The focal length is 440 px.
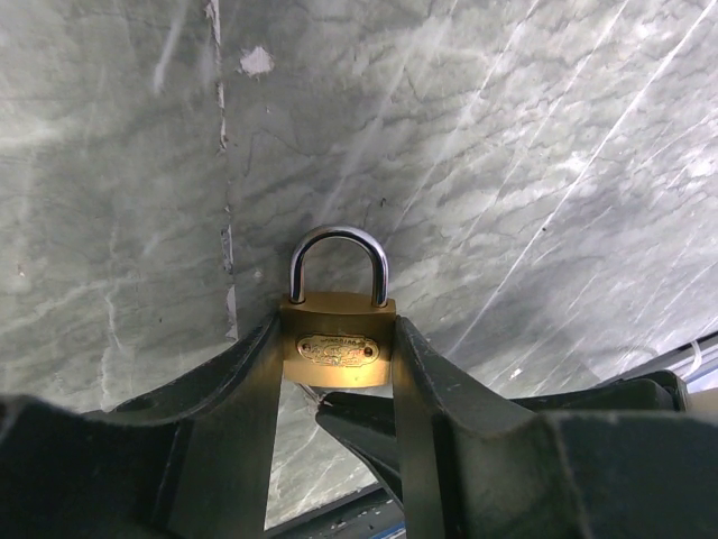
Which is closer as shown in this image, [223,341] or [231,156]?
[231,156]

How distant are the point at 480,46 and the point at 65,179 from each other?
0.361 ft

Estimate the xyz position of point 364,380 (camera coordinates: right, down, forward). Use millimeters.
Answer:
(2, 37, 151)

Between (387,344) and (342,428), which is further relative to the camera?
(342,428)

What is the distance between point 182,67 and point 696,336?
1.704 feet

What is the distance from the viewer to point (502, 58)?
0.13m

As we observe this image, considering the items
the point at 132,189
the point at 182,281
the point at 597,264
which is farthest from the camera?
the point at 597,264

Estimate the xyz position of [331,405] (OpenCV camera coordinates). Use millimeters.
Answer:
(-10, 53, 174)

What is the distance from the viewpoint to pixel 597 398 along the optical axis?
0.15 metres

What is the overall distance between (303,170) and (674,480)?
0.11 meters

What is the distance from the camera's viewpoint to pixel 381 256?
0.431 feet

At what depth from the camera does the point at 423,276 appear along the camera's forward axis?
0.17 m

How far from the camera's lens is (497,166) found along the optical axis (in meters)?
0.15

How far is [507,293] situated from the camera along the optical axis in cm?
21.1

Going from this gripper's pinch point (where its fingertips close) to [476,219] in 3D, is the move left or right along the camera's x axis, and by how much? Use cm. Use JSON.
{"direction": "right", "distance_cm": 5.1}

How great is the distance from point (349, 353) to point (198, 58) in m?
0.09

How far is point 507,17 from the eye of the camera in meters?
0.12

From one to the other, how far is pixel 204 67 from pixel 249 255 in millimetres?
53

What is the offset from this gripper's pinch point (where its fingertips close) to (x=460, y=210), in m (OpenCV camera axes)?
(0.043, -0.040, 0.010)

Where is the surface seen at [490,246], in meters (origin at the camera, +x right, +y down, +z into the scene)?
(0.055, -0.011, 0.181)

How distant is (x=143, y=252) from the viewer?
0.11 meters

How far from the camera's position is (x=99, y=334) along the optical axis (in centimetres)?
12.3

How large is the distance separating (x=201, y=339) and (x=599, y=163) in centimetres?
16.9

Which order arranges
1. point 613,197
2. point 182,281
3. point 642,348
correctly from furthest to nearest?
point 642,348 > point 613,197 > point 182,281

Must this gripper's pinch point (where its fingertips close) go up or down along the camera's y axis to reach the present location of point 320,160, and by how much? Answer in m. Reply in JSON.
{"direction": "up", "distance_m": 0.048}

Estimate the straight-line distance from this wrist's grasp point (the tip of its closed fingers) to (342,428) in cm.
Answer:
4.9
